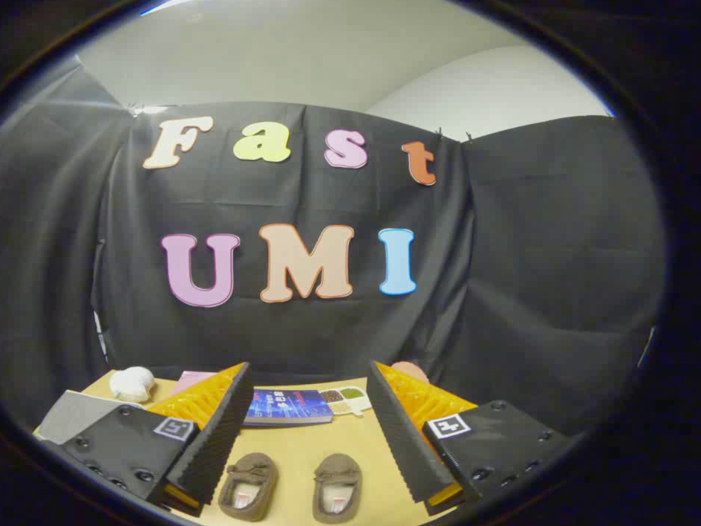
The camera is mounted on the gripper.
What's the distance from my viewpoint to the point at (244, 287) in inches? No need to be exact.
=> Looking through the camera, the point at (244, 287) is about 32 in away.
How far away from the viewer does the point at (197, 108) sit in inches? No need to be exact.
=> The picture puts the point at (197, 108) at a depth of 29 in.
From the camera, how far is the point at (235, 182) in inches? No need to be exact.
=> In camera coordinates, the point at (235, 182) has a depth of 31 in.
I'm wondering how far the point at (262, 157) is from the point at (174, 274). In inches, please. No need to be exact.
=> The direct distance between the point at (174, 274) and the point at (262, 157) works out to 24 in.
